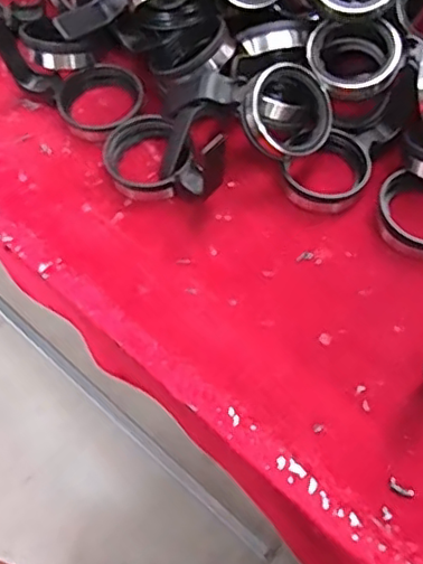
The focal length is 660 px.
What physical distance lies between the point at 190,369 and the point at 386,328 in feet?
0.460

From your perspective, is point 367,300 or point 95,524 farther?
point 95,524

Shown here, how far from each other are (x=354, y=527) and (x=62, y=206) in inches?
12.09

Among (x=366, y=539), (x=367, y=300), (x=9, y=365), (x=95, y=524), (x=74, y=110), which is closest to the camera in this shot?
(x=366, y=539)

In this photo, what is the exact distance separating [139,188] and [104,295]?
0.087m

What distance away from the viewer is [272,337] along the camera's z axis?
459mm

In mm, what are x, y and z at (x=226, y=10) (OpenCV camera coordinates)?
(13, -233, 546)

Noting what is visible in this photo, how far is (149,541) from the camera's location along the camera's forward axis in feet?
3.272

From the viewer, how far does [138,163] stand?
1.717 feet

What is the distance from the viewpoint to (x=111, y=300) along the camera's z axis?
1.550 feet

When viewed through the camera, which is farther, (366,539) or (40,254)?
(40,254)

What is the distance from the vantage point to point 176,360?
452 millimetres

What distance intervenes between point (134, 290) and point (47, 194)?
11.1 centimetres

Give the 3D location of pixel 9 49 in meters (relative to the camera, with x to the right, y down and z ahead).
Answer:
(-0.165, -0.190, 0.531)

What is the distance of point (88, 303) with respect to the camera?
0.472m

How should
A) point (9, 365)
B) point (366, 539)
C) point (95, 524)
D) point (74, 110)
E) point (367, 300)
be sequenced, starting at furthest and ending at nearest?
point (9, 365), point (95, 524), point (74, 110), point (367, 300), point (366, 539)

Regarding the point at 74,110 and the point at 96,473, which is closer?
the point at 74,110

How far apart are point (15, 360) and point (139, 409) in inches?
9.19

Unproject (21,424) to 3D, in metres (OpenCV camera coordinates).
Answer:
(-0.307, 0.229, 1.098)

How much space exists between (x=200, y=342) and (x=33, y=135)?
229 mm

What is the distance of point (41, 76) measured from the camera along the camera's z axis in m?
0.537

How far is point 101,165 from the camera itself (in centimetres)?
52.5

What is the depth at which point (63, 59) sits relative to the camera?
538 mm
